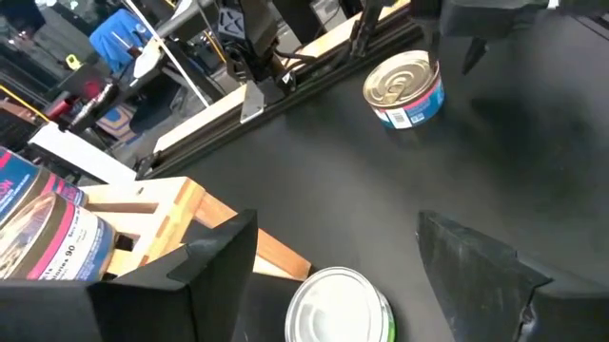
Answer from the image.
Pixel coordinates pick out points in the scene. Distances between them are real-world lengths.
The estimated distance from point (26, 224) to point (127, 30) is 2.37 metres.
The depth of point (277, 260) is 0.28 metres.
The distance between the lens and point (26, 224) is 0.21 metres.
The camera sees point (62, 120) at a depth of 2.02 metres.
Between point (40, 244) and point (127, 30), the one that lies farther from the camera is point (127, 30).
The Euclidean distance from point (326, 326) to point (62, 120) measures 2.47 metres.
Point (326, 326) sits 0.24 metres from the camera.
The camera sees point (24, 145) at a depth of 1.83 metres.
